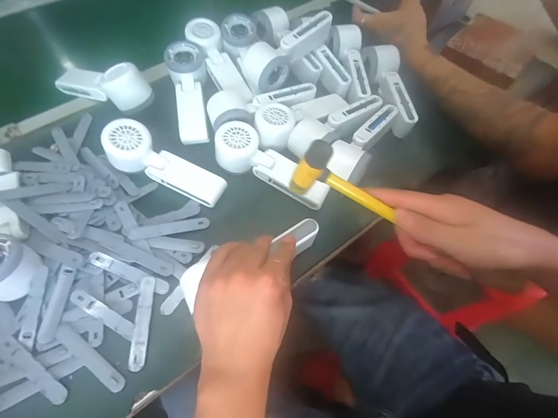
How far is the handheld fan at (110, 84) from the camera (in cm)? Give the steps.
Opposite edges: (65, 72), (152, 100)
True span ≈ 14.0 cm
Span in the image = √((152 - 65)² + (100 - 72)²) = 91 px
Focal length ≈ 290 px
Depth = focal length × true span / span in the image = 290 × 14.0 / 91 = 44.6 cm
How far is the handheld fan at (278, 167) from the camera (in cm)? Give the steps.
Opposite edges: (214, 135), (328, 192)
True span ≈ 17.4 cm
Span in the image = √((328 - 214)² + (192 - 135)²) = 127 px
Depth = focal length × true span / span in the image = 290 × 17.4 / 127 = 39.7 cm
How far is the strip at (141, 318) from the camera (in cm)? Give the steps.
Opposite edges: (149, 276), (135, 372)
True span ≈ 10.6 cm
Span in the image = √((149 - 135)² + (372 - 276)²) = 97 px
Depth = focal length × true span / span in the image = 290 × 10.6 / 97 = 31.7 cm
